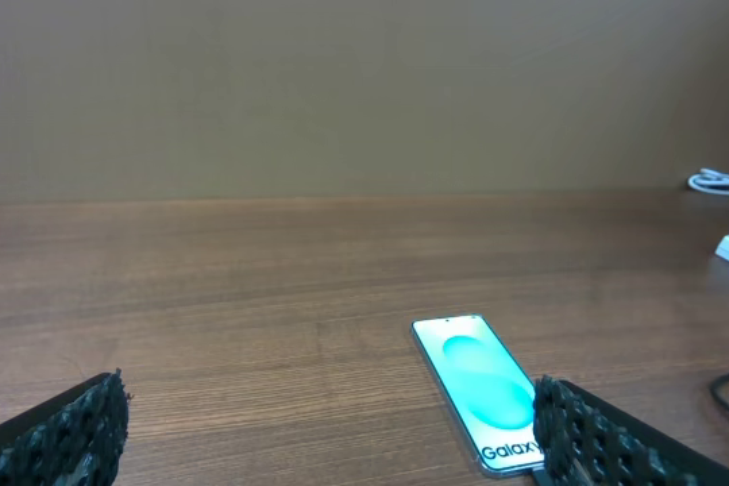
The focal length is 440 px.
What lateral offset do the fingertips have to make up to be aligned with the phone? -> 11.1 cm to the right
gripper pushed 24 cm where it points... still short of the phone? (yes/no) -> no
